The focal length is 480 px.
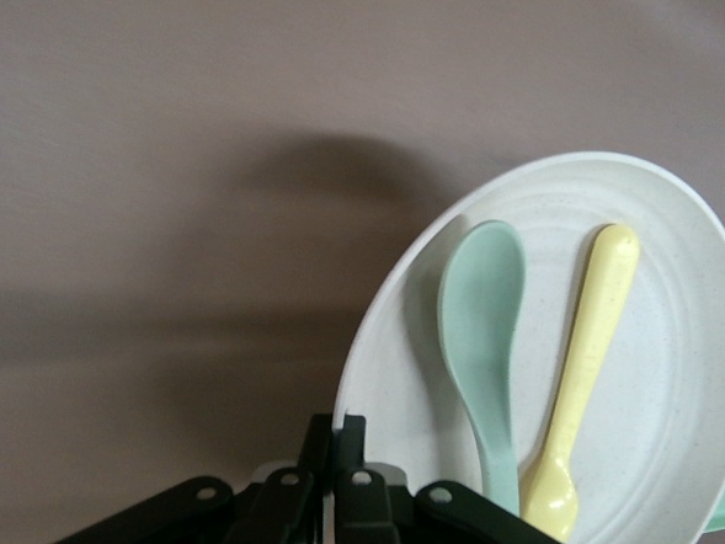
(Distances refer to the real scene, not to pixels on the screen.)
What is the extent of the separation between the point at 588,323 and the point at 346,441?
0.12m

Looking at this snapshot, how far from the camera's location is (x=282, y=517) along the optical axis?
0.10 meters

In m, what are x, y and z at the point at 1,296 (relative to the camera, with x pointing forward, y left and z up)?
(0.213, 0.161, -0.011)

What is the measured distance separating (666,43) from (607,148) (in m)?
0.07

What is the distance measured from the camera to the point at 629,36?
290 millimetres

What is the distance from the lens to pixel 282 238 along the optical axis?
0.25 meters

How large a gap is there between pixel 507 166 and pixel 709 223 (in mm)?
119

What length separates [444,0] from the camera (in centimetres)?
24.7

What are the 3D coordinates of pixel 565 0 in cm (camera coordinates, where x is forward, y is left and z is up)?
(27.0, -11.5, 15.4)

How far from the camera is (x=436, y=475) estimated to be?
0.612 ft

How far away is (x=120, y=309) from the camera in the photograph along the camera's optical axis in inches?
9.11

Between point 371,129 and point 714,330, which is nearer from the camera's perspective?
point 714,330

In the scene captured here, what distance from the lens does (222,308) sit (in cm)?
24.8

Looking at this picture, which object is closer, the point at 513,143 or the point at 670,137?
the point at 513,143

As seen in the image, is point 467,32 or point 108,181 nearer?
point 108,181

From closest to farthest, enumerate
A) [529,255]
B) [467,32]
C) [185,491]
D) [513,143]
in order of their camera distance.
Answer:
[185,491] < [529,255] < [467,32] < [513,143]

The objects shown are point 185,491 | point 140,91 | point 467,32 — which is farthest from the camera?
point 467,32

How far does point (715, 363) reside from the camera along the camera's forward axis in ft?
0.68

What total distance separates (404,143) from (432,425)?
0.490ft

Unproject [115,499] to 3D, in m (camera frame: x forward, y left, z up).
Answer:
(0.254, 0.133, -0.122)

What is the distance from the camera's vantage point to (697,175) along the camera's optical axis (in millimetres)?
339

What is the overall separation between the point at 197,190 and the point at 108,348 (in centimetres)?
9.0

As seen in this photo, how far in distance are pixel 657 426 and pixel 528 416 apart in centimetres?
6.6
